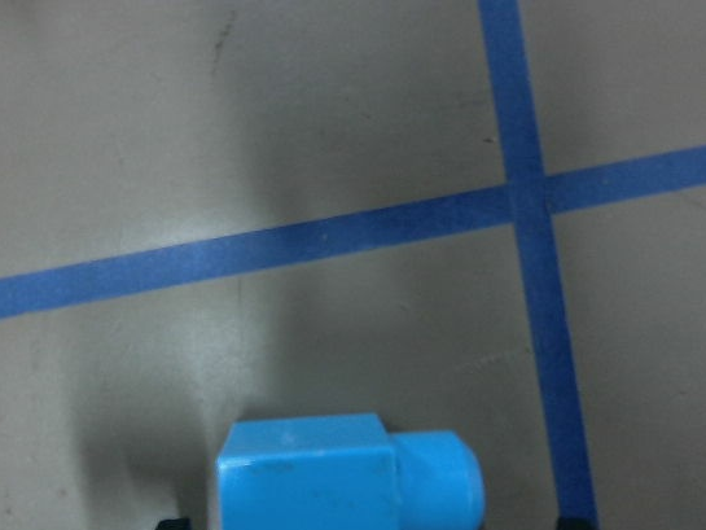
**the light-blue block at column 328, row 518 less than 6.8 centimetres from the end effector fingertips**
yes

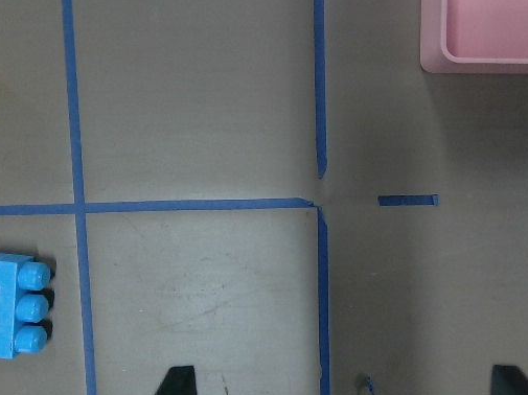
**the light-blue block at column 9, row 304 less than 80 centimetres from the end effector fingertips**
yes

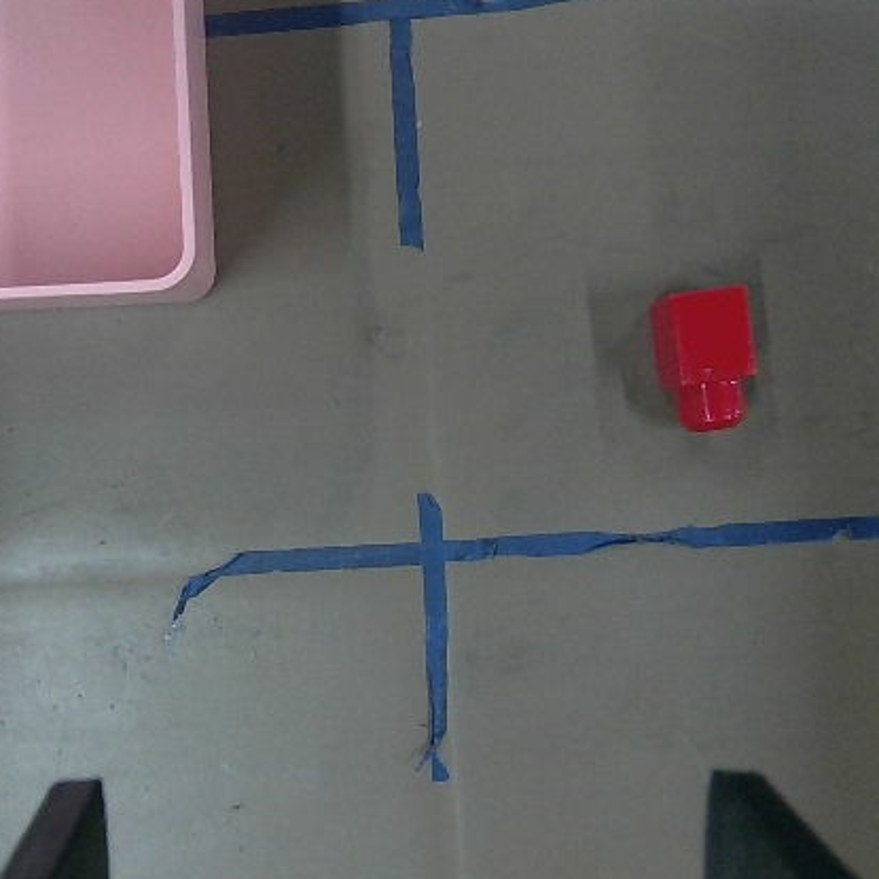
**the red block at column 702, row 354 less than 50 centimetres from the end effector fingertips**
yes

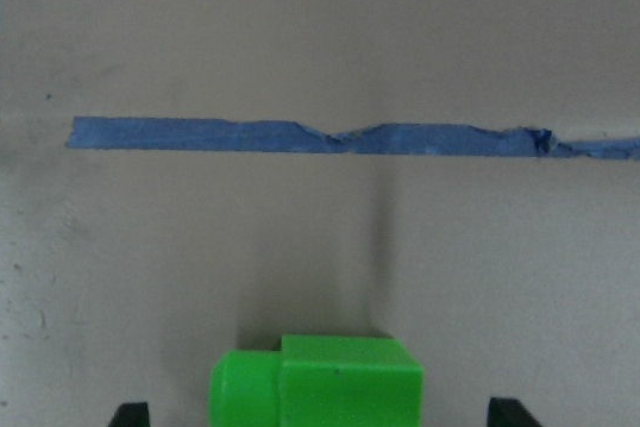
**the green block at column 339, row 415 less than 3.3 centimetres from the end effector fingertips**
yes

